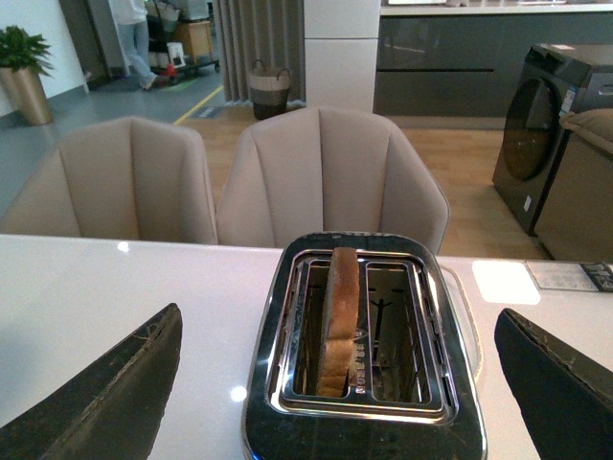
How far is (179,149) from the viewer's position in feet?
2.66

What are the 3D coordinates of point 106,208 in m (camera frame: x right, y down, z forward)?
(-0.465, -0.060, 0.883)

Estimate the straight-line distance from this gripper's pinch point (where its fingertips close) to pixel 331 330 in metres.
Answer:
0.17

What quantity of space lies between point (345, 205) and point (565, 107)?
1.52m

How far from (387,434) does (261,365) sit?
0.312 feet

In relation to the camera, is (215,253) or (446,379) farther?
(215,253)

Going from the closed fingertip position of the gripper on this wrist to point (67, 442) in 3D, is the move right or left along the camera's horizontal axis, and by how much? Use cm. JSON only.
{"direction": "left", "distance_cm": 4.5}

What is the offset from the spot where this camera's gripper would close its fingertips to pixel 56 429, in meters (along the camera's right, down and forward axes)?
(-0.047, 0.008, -0.041)

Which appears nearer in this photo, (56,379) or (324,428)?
(324,428)

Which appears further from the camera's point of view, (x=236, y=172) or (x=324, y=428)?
(x=236, y=172)

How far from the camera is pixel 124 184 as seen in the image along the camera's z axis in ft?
2.86

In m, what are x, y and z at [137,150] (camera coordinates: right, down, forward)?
(-0.379, -0.187, 0.850)

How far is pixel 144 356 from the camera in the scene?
3.09 inches

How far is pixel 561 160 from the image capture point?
5.909ft

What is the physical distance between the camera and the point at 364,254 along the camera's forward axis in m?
0.37

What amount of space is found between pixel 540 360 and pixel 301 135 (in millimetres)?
818

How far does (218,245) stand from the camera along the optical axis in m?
0.74

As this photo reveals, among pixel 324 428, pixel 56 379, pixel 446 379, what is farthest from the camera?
pixel 56 379

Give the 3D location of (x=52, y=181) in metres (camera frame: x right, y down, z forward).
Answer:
(-0.567, -0.117, 0.843)

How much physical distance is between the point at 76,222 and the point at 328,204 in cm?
59.4

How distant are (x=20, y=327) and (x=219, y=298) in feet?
0.97

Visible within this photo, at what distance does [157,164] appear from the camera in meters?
0.83

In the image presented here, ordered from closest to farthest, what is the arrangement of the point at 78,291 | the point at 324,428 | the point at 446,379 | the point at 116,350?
1. the point at 116,350
2. the point at 324,428
3. the point at 446,379
4. the point at 78,291

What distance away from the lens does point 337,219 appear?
0.92m

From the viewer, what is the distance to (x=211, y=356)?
516 mm

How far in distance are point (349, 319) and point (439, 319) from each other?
0.299ft

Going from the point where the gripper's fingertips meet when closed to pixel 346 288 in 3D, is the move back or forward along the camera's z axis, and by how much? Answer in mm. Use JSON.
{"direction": "forward", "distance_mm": 170}
